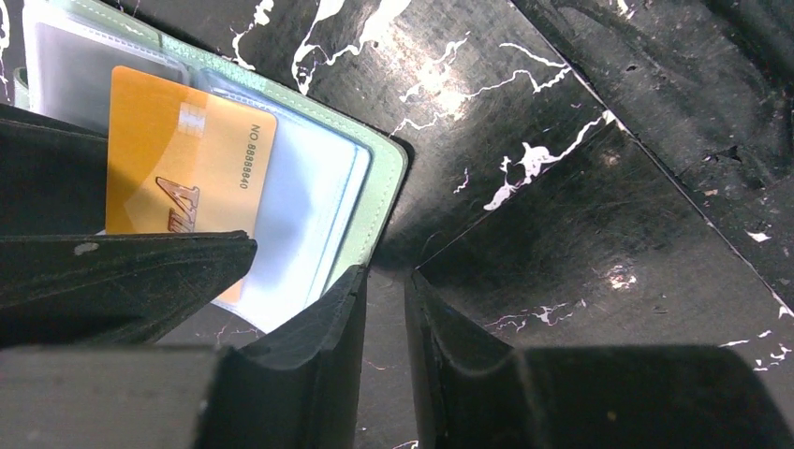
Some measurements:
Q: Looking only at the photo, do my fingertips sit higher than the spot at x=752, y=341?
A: Yes.
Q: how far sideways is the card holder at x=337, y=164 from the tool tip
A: Around 1.6 cm to the left.
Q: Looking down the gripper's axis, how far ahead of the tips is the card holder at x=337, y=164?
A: The card holder at x=337, y=164: 2.4 cm.
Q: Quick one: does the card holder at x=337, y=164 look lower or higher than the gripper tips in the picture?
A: In the picture, the card holder at x=337, y=164 appears higher than the gripper tips.
